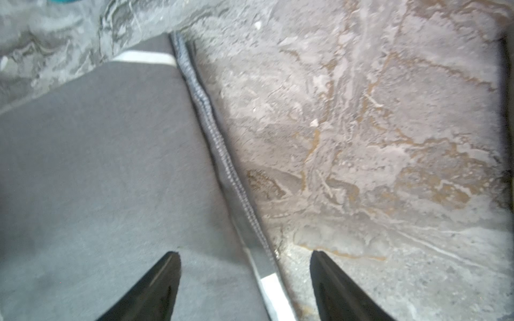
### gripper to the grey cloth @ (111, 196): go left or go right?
Left.

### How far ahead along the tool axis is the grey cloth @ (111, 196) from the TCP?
0.038 m.

